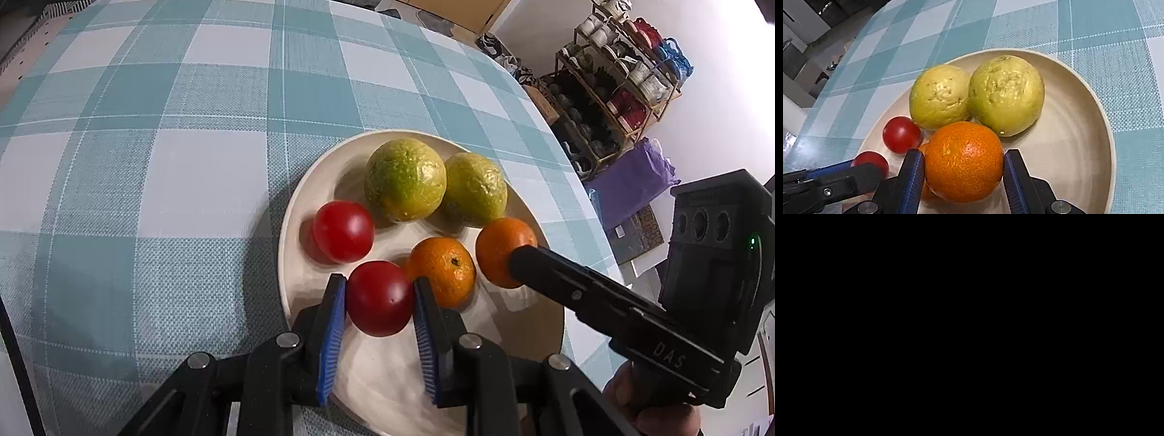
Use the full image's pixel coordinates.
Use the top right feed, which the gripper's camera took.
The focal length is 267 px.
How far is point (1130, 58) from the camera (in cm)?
16.2
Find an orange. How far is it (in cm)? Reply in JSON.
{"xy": [963, 161], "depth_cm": 11.3}
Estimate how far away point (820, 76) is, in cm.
162.5
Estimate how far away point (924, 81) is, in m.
0.186
